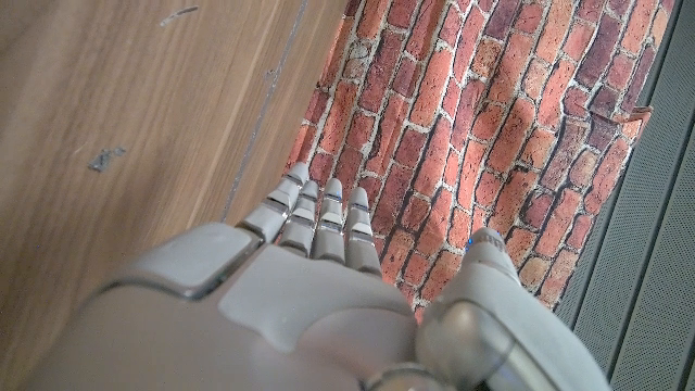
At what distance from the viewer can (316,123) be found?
2.129ft

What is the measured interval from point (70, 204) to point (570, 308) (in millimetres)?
1734

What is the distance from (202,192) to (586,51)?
0.936 meters

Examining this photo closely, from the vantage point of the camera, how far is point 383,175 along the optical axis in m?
0.632

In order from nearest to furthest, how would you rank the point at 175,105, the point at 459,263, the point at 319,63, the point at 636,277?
the point at 175,105 < the point at 319,63 < the point at 459,263 < the point at 636,277

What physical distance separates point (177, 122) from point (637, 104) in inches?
40.21

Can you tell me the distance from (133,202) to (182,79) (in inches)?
3.86

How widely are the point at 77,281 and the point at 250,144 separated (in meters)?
0.240

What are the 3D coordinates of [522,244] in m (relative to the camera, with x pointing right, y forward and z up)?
(0.481, 0.679, -0.106)

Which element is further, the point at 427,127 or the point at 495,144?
the point at 495,144

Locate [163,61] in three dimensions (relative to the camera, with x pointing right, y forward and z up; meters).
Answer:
(-0.133, 0.171, 0.093)

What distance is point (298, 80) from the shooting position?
0.473m

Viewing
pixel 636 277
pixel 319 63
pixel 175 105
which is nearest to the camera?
pixel 175 105

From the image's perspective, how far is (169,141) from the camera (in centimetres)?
20.4

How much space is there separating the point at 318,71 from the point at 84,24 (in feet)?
1.735

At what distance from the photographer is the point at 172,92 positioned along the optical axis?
188 millimetres

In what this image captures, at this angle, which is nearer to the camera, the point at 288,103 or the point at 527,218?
the point at 288,103

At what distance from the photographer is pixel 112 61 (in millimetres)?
139

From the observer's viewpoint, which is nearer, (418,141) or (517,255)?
(418,141)

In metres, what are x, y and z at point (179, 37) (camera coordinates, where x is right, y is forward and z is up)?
(-0.126, 0.177, 0.113)

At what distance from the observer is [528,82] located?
626mm

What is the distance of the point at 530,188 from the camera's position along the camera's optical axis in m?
0.644

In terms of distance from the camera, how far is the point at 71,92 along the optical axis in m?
0.125
